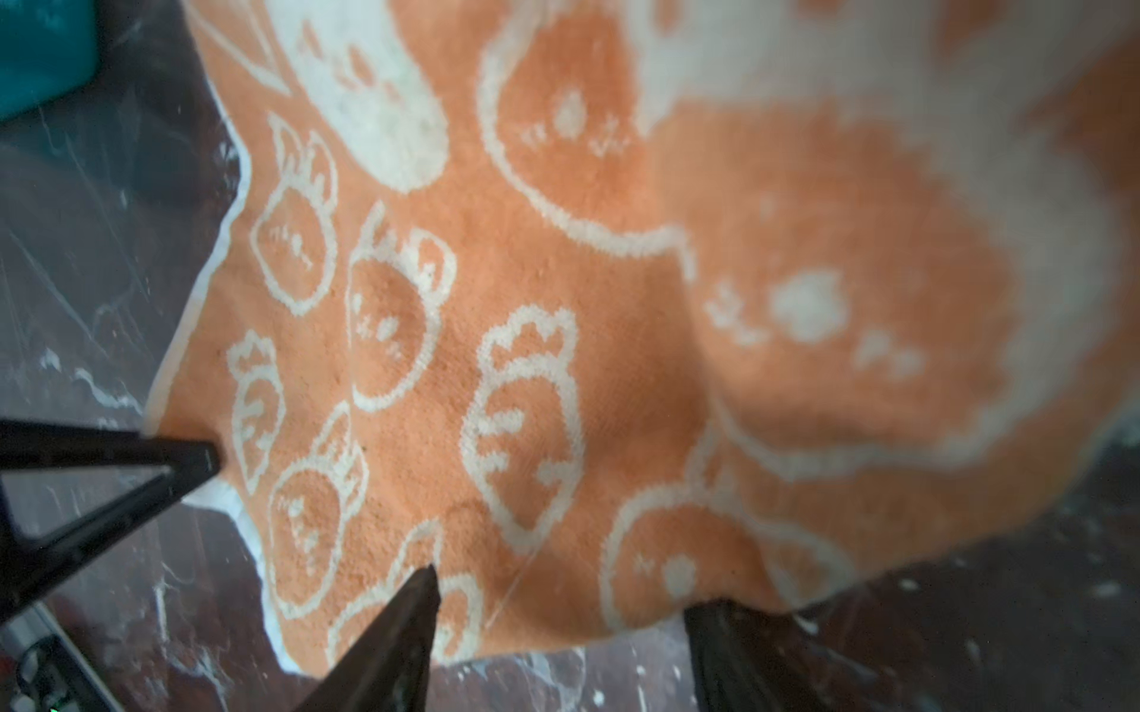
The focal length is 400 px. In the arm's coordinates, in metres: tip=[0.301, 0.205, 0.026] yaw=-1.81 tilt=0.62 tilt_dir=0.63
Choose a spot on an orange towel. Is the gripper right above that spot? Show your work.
Orange towel: pixel (662, 310)
Where the gripper would land: (571, 562)
Offset right in the picture: about 0.022 m
Offset up in the picture: about 0.061 m
Picture right, in the arm's axes = (cos(yaw), sin(yaw)) = (cos(-1.81), sin(-1.81)) = (-0.237, -0.972)
Picture up, in the arm's axes = (-sin(yaw), cos(yaw)) = (0.972, -0.237)
Move = offset right * picture right + offset up * picture up = 0.022 * (-0.237, -0.972) + 0.061 * (0.972, -0.237) = (0.054, -0.036) m
Goal = tip + move = (0.301, 0.205) + (0.054, -0.036) = (0.355, 0.169) m
Distance to move = sqrt(0.054^2 + (-0.036)^2) = 0.065 m
Lined up (within 0.02 m)? 0.065 >= 0.02, so no
